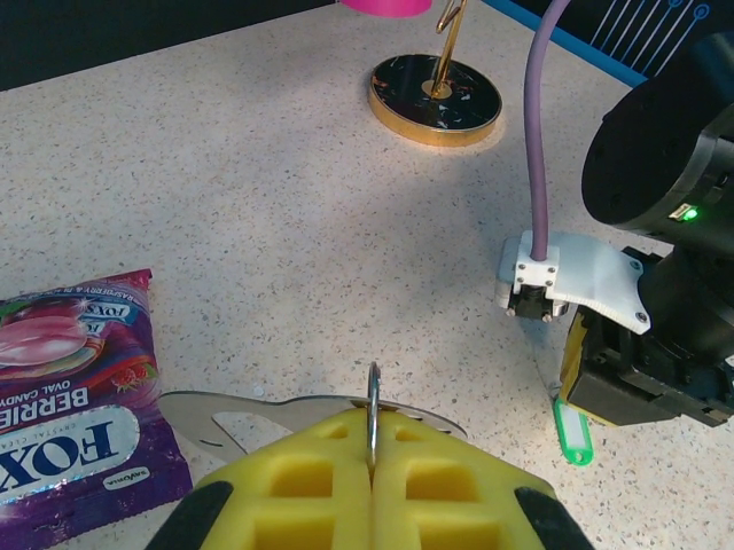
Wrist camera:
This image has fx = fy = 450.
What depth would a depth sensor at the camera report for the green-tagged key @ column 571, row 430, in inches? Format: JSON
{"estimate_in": 12}

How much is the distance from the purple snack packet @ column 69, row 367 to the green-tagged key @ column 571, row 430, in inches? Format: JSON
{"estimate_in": 13}

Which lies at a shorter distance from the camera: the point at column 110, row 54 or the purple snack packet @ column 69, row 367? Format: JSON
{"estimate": "purple snack packet @ column 69, row 367"}

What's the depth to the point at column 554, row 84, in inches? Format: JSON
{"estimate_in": 24}

